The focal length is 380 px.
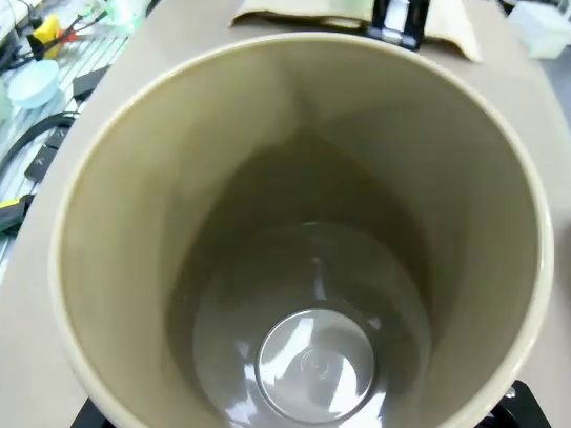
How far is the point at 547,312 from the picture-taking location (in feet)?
0.92

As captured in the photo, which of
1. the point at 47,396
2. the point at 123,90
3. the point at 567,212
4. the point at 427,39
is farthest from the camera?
the point at 427,39

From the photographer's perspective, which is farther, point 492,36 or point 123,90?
point 492,36

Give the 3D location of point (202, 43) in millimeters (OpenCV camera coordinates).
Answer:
(-109, -220, 453)

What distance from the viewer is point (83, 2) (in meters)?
0.69

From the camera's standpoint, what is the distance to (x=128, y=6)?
704 mm

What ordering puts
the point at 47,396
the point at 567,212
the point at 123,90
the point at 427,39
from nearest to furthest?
the point at 47,396
the point at 567,212
the point at 123,90
the point at 427,39

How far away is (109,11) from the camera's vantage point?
702 mm

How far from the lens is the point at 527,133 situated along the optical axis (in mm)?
385

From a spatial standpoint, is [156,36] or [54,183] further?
[156,36]

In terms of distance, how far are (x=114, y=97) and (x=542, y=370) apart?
52.6cm

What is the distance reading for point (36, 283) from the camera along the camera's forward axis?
0.958 ft

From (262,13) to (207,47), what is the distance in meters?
0.09

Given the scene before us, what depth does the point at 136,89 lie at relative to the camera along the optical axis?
16.20 inches

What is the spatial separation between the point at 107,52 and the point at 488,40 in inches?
28.06

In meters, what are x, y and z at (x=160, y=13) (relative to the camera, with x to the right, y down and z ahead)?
(-0.193, -0.304, 0.503)

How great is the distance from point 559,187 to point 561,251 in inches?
3.28

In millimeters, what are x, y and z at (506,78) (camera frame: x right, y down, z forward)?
(297, -187, 435)

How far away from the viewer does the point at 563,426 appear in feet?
0.75

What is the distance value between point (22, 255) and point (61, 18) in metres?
0.80

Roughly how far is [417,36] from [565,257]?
0.28 metres

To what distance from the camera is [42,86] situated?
573 millimetres

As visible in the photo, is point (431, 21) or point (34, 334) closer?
point (34, 334)
